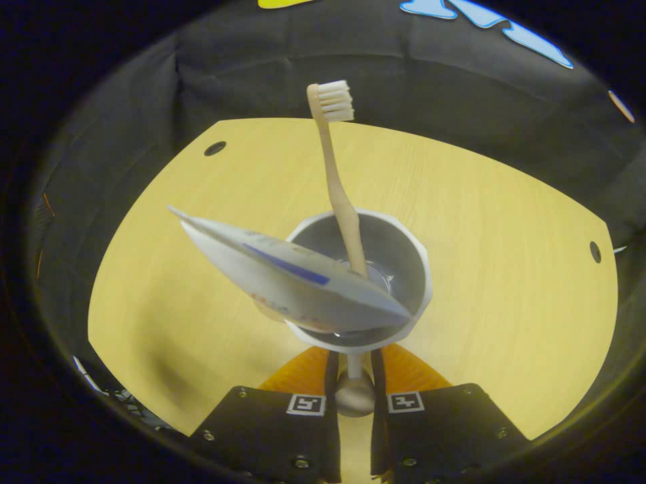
From where the picture was taken, the point at column 179, row 284 is about 24cm away.
Measured from the camera, the yellow wooden desk at column 514, row 269 is 19cm away.
Along the camera's viewing axis, the white cup at column 393, row 269 is 14cm out.
Taking depth into account, the white cup at column 393, row 269 and the yellow wooden desk at column 514, row 269 are 20cm apart.
The estimated depth of the point at column 210, row 142 from the camera is 40cm.
The point at column 375, row 107 and the point at column 210, row 142 sit about 39cm from each other.
